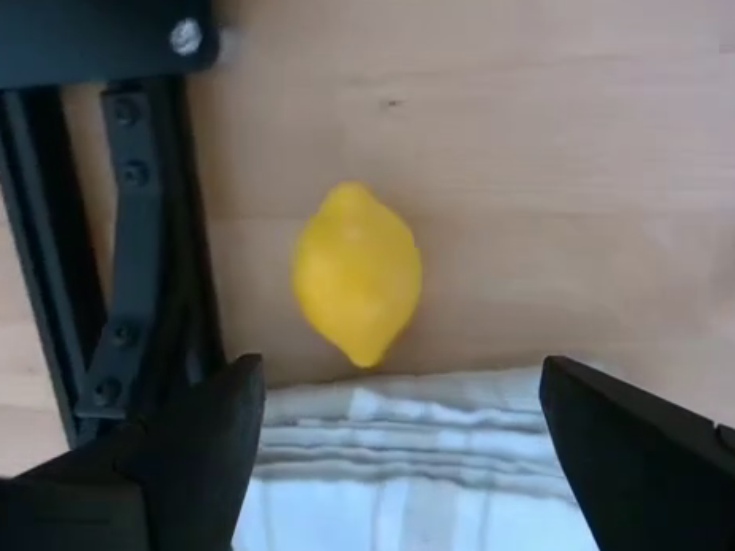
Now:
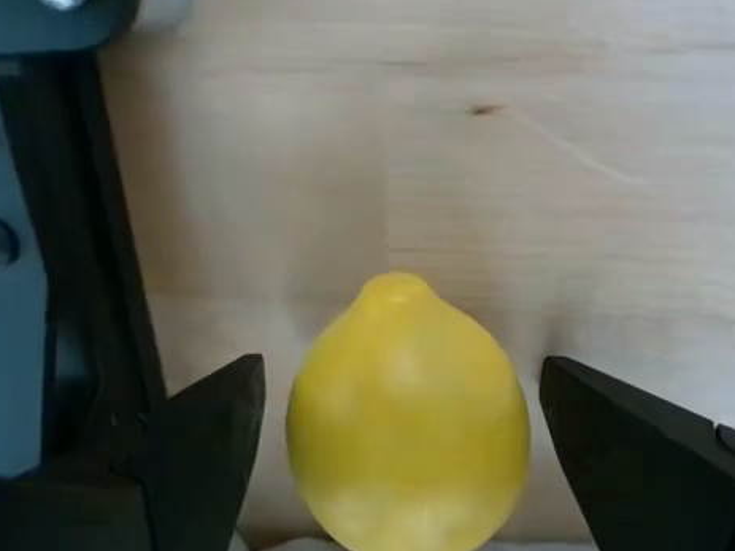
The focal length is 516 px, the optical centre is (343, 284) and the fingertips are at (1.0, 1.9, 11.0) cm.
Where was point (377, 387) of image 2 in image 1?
[338, 251]
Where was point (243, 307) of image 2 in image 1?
[264, 221]
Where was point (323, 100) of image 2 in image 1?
[306, 99]
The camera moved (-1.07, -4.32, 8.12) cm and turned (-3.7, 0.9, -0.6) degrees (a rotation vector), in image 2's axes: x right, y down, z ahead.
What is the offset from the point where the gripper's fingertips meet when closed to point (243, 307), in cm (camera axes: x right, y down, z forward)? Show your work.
Same point in image 1: (264, 221)
Lens distortion: small
Without the rotation = (264, 221) rotated by (3.7, -0.9, 0.6) degrees = (256, 186)
Parallax in y = 186 - 307 = -121 px
Pixels from centre = 186 - 284 = -98 px
Depth = (focal length * move down - pixels from centre * move ahead) / parallax = (516 * (-4.32) - (-98) * 8.12) / (-121) = (-2229.12 - (-795.76)) / (-121) = -1433.36 / (-121) = 11.8 cm
Right of the camera = (x - centre x) * depth / focal length = (243 - 343) * 11.8 / 516 = -2.3 cm
Down from the camera = (y - centre y) * depth / focal length = (307 - 284) * 11.8 / 516 = 0.5 cm
From the fingertips = (right, down, depth) - fingertips = (-2.3, 0.5, 11.8) - (1.0, 1.9, 11.0) = (-3.3, -1.4, 0.8) cm
Between the fingers? maybe
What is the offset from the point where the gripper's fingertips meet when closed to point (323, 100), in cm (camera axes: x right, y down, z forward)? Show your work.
Same point in image 1: (306, 99)
Lens distortion: small
Without the rotation = (306, 99) rotated by (3.7, -0.9, 0.6) degrees = (299, 60)
Parallax in y = 60 - 100 = -40 px
Pixels from centre = 60 - 284 = -224 px
Depth = (focal length * move down - pixels from centre * move ahead) / parallax = (516 * (-4.32) - (-224) * 8.12) / (-40) = (-2229.12 - (-1818.88)) / (-40) = -410.24 / (-40) = 10.3 cm
Right of the camera = (x - centre x) * depth / focal length = (323 - 343) * 10.3 / 516 = -0.4 cm
Down from the camera = (y - centre y) * depth / focal length = (100 - 284) * 10.3 / 516 = -3.7 cm
From the fingertips = (right, down, depth) - fingertips = (-0.4, -3.7, 10.3) - (1.0, 1.9, 11.0) = (-1.4, -5.6, -0.7) cm
Between the fingers? no
